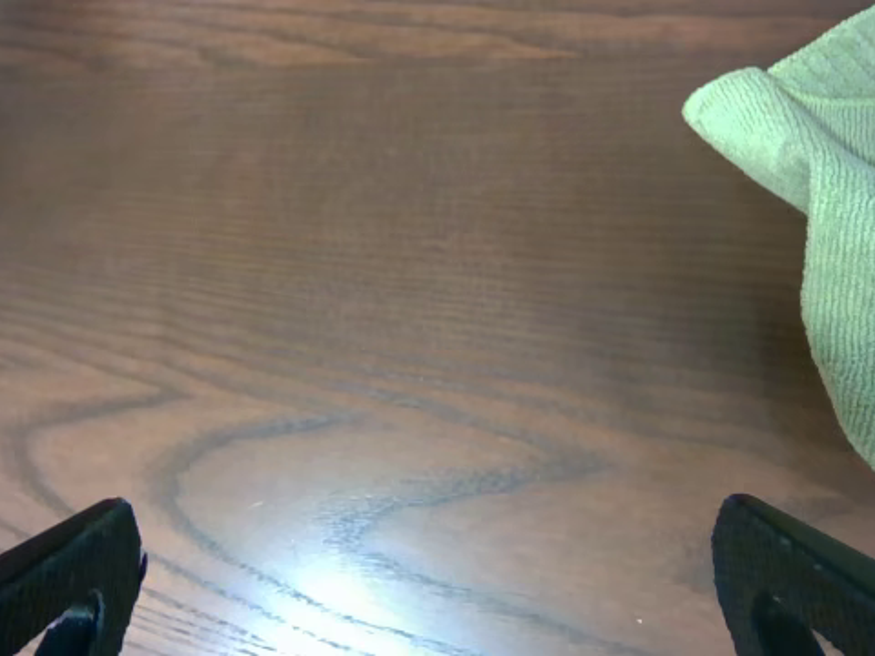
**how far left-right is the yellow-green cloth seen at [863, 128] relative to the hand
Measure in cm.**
right 16.7 cm

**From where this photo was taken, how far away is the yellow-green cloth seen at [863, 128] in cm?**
22.0 cm

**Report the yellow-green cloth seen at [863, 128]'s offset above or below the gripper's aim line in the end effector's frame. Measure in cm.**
up 4.7 cm

